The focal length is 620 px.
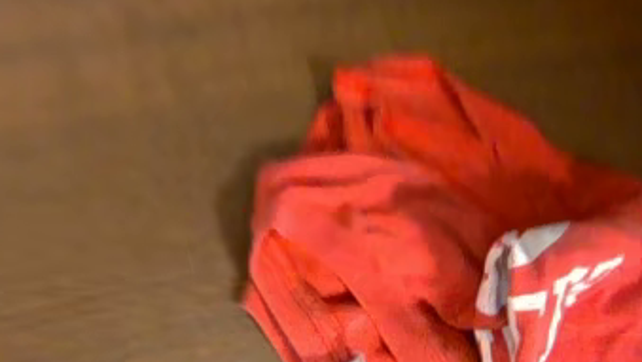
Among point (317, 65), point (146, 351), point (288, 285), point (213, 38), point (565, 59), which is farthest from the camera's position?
point (565, 59)

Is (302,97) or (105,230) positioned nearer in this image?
(105,230)

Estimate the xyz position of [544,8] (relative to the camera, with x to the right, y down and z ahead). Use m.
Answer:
(0.156, -0.122, 0.460)

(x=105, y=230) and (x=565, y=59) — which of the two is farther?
(x=565, y=59)

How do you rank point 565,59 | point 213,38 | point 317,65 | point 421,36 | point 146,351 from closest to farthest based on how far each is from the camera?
point 146,351 < point 213,38 < point 317,65 < point 421,36 < point 565,59

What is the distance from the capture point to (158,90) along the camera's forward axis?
0.329 metres

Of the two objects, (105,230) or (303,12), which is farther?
(303,12)

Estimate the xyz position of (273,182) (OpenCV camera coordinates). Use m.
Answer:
(-0.026, 0.001, 0.326)

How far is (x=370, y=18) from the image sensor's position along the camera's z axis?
1.303 feet

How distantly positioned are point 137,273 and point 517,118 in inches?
10.05

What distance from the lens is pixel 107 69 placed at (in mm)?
320

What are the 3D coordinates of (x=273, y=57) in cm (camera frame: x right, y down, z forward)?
(-2.9, -7.2, 36.2)

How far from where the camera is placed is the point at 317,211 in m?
0.327

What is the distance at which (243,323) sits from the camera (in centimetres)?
31.6

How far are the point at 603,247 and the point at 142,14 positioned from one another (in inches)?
10.92

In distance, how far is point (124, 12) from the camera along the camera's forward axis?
331mm

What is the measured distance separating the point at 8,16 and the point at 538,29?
1.142 ft

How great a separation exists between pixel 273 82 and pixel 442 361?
17.9cm

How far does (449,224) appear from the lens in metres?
0.354

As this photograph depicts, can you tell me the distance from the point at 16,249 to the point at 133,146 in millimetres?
78

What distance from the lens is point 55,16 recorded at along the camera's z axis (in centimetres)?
31.5

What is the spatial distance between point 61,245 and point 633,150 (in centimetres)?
38.7

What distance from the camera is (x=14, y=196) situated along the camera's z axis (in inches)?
11.21
